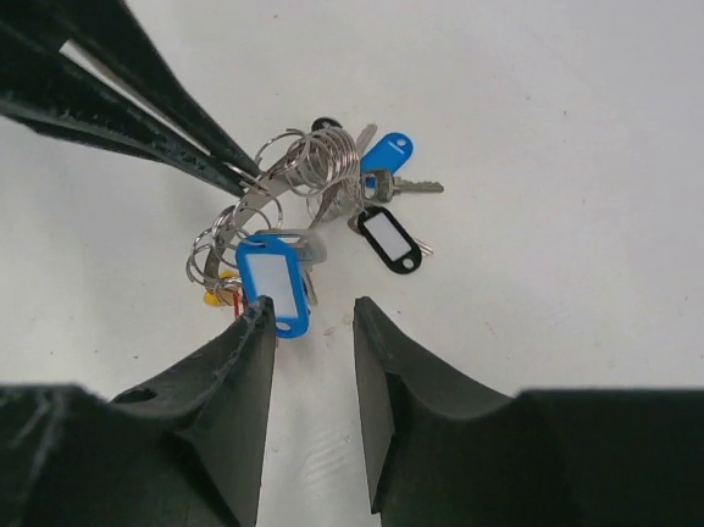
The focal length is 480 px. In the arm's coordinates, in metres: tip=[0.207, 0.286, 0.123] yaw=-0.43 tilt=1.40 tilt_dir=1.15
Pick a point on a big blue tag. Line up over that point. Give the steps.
Big blue tag: pixel (272, 279)
Spot straight below the gripper: (320, 390)
Error right in the picture: about -0.014 m
Error up in the picture: about 0.013 m
Picture right, in the arm's axes = (cos(yaw), sin(yaw)) = (cos(-0.43), sin(-0.43)) = (0.909, -0.417)
Picture up, in the arm's axes = (-sin(yaw), cos(yaw)) = (0.417, 0.909)
Move = error right * picture right + error up * picture up = -0.014 * (0.909, -0.417) + 0.013 * (0.417, 0.909) = (-0.007, 0.018) m
New position = tip + move = (0.207, 0.286) + (-0.007, 0.018) = (0.200, 0.304) m
Length of the move = sqrt((-0.007)^2 + 0.018^2) = 0.019 m
Lined up already (within 0.02 m)? 0.019 < 0.02, so yes
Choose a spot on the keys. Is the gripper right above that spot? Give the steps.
Keys: pixel (388, 236)
Spot straight below the gripper: (320, 390)
Error right in the picture: about 0.041 m
Error up in the picture: about 0.091 m
Picture right, in the arm's axes = (cos(yaw), sin(yaw)) = (cos(-0.43), sin(-0.43)) = (0.909, -0.417)
Picture up, in the arm's axes = (-sin(yaw), cos(yaw)) = (0.417, 0.909)
Move = error right * picture right + error up * picture up = 0.041 * (0.909, -0.417) + 0.091 * (0.417, 0.909) = (0.075, 0.066) m
New position = tip + move = (0.207, 0.286) + (0.075, 0.066) = (0.282, 0.352) m
Length of the move = sqrt(0.075^2 + 0.066^2) = 0.100 m
Lined up (within 0.02 m)? 0.100 >= 0.02, so no
